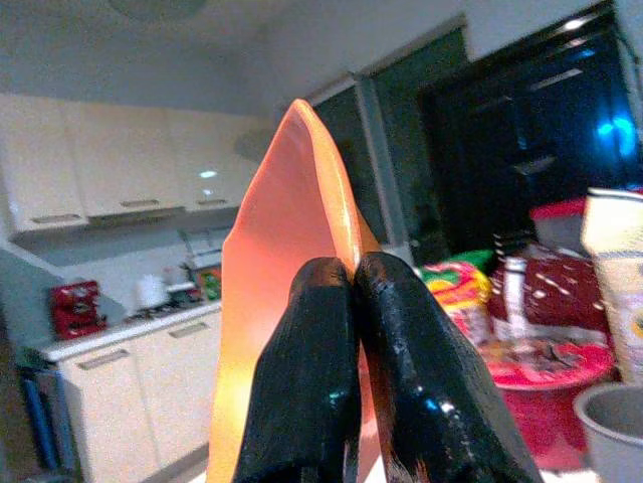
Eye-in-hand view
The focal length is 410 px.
<question>Taking the point at (601, 436) as the closer one, how much farther is the point at (621, 302) (mm)? Number only.</question>
<answer>56</answer>
<question>Could you estimate how far the point at (438, 329) is from the camera (mm)? Number only.</question>
<answer>64</answer>
<question>Find the depth of the point at (521, 373). Give it in mm. Number only.</question>
<answer>365</answer>
<question>Along the viewing direction, how far away is the point at (588, 342) (mm)? Number only.</question>
<answer>396</answer>
<question>How far does the point at (518, 345) lie from the point of view of this shot (mm)? Number only.</question>
<answer>434</answer>
